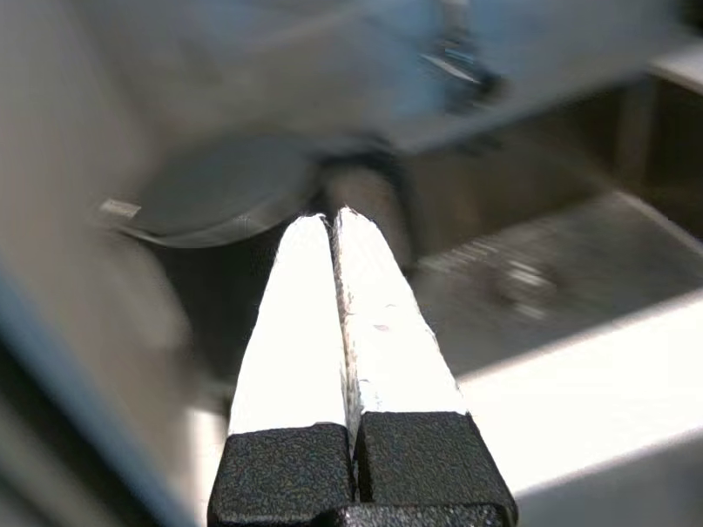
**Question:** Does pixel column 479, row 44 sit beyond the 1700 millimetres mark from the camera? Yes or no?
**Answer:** No

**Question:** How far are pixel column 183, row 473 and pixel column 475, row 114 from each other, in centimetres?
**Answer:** 62.0 centimetres

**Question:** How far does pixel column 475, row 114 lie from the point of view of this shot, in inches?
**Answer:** 31.8 inches

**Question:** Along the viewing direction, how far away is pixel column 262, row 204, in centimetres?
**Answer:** 32.9 centimetres

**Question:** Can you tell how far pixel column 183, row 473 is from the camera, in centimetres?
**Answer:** 38.9 centimetres

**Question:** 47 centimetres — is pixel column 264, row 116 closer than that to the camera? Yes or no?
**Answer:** No

